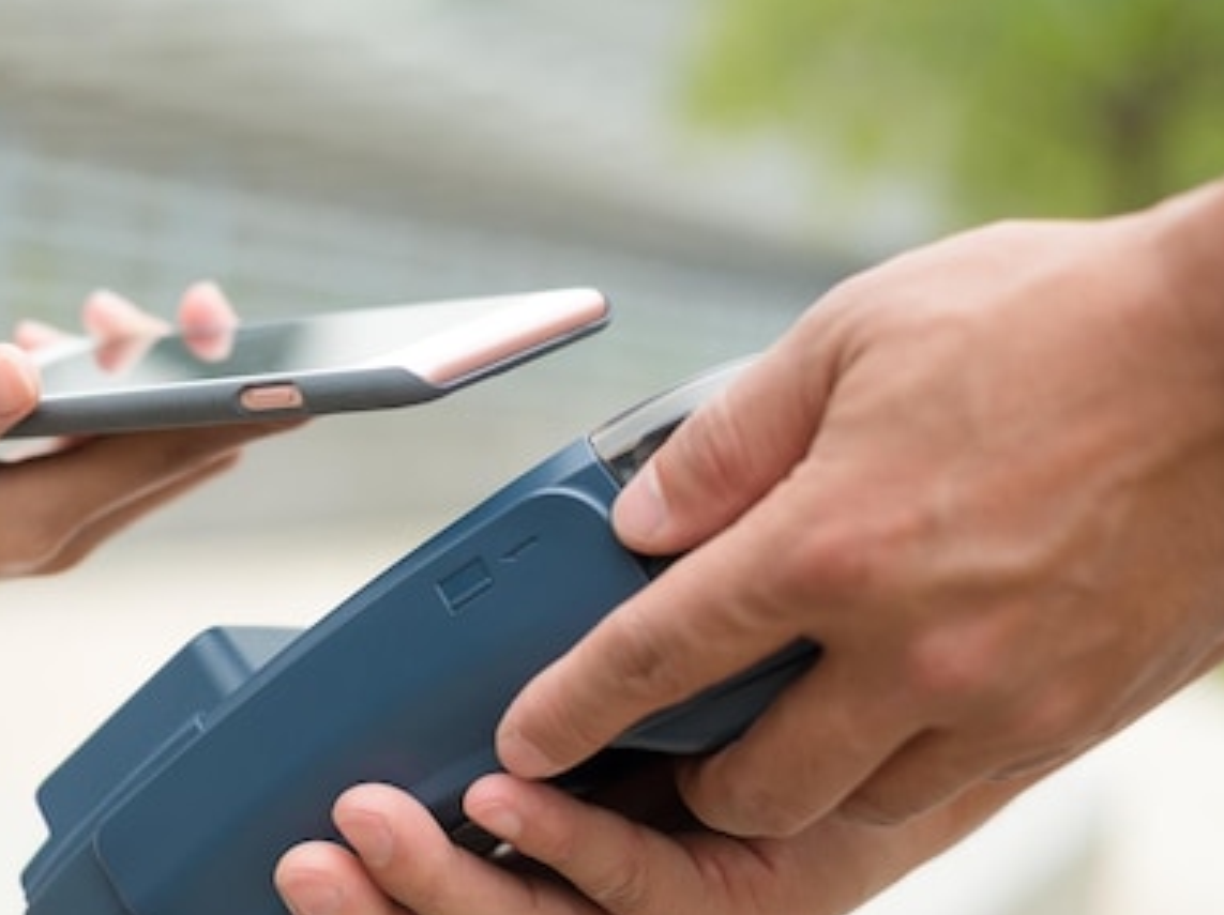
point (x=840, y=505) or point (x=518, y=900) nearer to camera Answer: Closer: point (x=840, y=505)
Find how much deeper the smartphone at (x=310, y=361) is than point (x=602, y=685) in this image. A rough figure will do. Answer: Roughly 11 cm.
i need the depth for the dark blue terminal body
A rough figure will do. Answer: The dark blue terminal body sits about 67 cm away.
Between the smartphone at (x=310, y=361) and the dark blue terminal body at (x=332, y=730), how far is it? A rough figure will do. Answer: Roughly 10 cm in a straight line.
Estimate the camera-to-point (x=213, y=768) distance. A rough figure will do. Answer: Depth: 68 cm.
